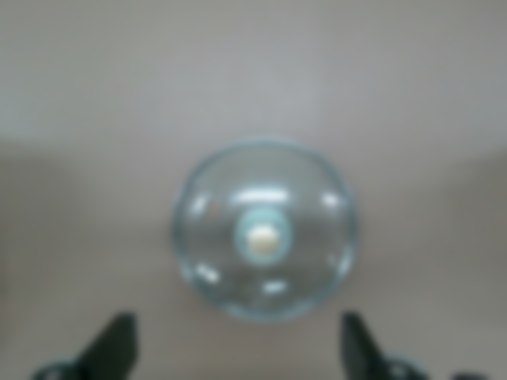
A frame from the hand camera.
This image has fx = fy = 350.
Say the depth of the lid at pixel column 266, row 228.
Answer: 427 millimetres
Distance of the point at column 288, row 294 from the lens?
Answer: 472 millimetres
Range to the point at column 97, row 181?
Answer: 460 millimetres
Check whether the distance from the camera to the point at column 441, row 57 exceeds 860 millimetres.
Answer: no
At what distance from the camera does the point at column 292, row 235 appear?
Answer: 464 millimetres
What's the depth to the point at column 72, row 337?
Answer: 482 millimetres
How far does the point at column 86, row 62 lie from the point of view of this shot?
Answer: 444 millimetres
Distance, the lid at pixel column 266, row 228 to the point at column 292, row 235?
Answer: 54 millimetres
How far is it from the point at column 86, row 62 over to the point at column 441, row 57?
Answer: 454 millimetres
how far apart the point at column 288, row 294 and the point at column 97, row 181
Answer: 297 millimetres
